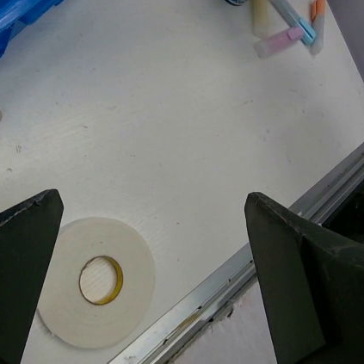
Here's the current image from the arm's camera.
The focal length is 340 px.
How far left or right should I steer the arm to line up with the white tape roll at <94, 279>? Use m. For the white tape roll at <94, 279>: 0.056 m left.
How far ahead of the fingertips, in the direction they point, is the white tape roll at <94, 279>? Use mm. About 26 mm, forward only.
